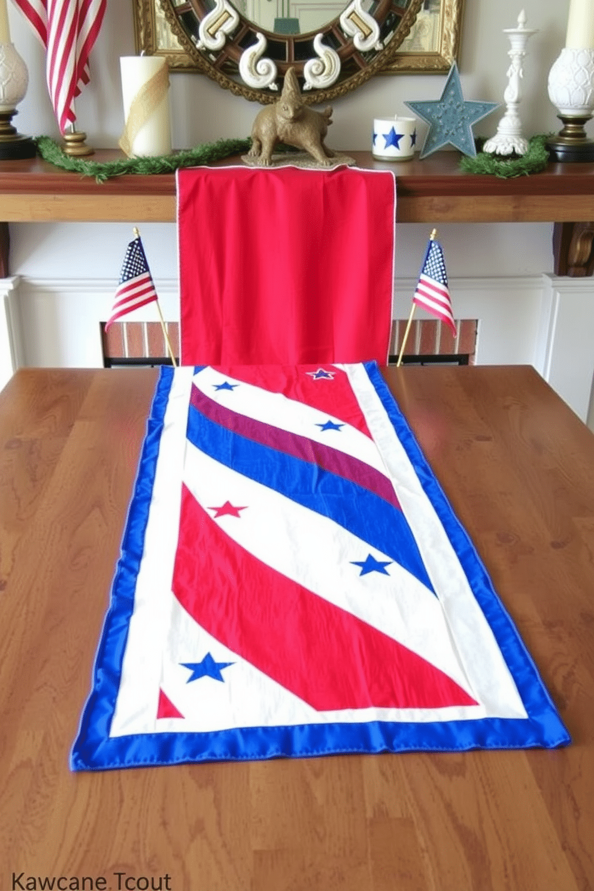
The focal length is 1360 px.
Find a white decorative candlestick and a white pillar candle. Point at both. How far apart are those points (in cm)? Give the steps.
White decorative candlestick: pixel (513, 95), depth ≈ 207.2 cm
White pillar candle: pixel (158, 114), depth ≈ 202.2 cm
Gap across the image ≈ 53.7 cm
Depth gap = 207.2 − 202.2 = 5.0 cm
Distance = √(gap across the image² + depth gap²) = √(53.7² + 5.0²) = 53.9 cm
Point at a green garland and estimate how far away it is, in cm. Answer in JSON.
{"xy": [139, 163], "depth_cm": 197.9}
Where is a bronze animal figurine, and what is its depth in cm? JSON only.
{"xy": [290, 126], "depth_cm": 198.4}
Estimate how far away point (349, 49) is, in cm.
210.0
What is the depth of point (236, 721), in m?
1.202
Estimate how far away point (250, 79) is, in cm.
209.9
